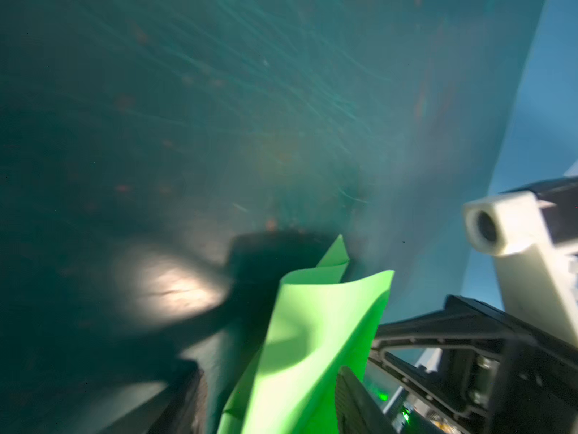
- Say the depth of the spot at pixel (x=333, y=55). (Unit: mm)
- 99 millimetres
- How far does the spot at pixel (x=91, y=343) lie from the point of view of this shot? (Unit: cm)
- 6.2 centimetres
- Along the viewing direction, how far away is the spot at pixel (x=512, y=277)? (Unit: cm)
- 16.2 centimetres
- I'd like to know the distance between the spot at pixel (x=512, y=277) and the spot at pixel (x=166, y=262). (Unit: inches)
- 7.9 inches
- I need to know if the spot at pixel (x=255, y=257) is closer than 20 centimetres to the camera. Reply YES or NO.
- YES
